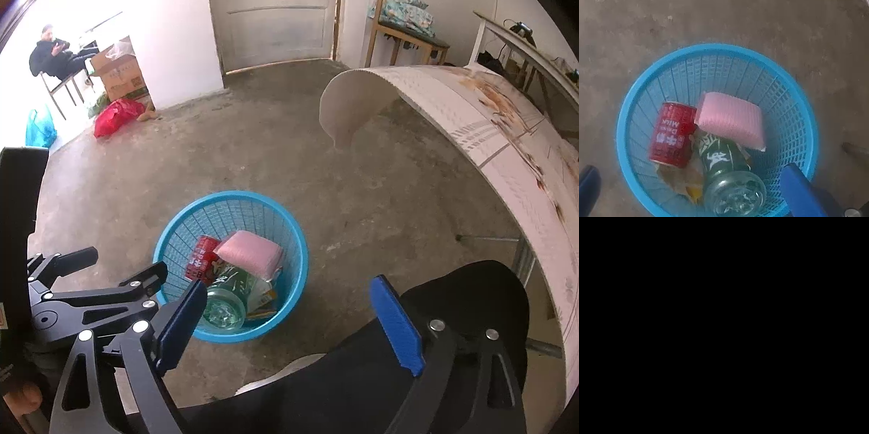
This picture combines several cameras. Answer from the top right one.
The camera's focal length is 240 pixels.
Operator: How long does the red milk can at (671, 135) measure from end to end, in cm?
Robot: 8.9 cm
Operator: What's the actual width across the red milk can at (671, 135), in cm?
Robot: 5.6 cm
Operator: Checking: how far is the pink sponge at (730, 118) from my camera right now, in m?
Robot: 0.321 m
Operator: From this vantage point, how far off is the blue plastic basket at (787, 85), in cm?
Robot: 30.8 cm
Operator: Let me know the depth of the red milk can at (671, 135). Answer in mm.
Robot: 321 mm
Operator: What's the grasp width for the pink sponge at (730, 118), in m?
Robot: 0.104 m
